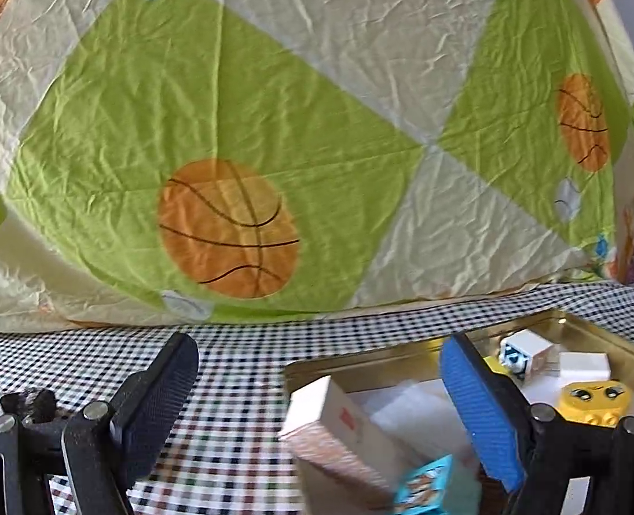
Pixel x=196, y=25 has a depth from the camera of 319 mm.
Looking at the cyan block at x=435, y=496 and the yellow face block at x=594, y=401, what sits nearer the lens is the cyan block.
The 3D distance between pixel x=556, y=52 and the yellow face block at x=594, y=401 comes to 508 mm.
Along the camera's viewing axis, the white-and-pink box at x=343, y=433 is 160 mm out.
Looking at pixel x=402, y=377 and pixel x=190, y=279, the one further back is pixel x=190, y=279.
